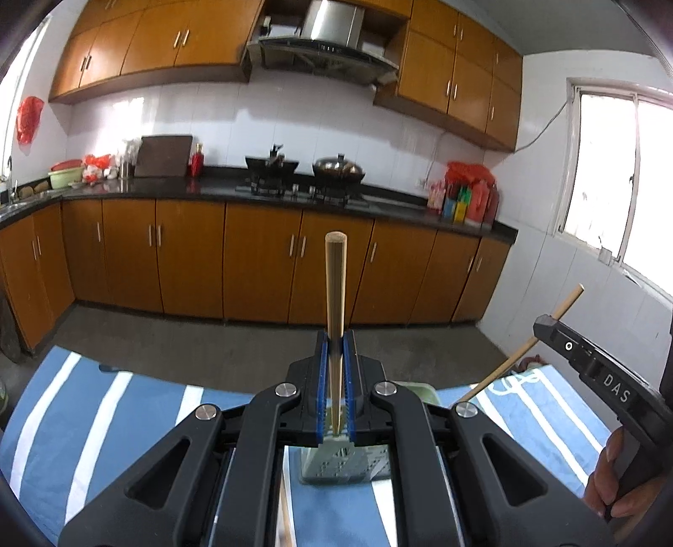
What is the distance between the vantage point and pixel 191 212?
1092mm

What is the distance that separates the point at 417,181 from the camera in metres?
1.873

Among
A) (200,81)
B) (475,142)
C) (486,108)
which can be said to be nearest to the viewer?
(200,81)

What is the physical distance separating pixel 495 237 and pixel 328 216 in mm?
1207

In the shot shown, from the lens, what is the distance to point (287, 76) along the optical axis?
135.6 centimetres

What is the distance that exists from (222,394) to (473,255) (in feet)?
5.582

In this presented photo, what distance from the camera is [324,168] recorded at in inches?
54.39

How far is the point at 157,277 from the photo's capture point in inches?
46.28

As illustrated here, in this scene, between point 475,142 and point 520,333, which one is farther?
point 475,142

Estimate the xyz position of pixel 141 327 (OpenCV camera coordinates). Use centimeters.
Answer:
(-112.1, 31.2, 117.4)

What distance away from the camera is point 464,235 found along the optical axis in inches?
59.34

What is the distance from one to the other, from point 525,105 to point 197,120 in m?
2.480

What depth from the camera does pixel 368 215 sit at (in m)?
1.319

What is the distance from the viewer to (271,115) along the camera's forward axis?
145.3 centimetres

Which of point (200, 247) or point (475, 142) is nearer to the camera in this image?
point (200, 247)

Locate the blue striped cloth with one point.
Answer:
(105, 421)

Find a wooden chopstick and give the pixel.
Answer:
(335, 295)

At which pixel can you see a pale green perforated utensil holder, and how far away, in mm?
(337, 463), 215 mm

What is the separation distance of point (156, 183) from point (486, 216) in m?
2.282

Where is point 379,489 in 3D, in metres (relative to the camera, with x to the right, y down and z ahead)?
(0.055, 0.275, 0.242)
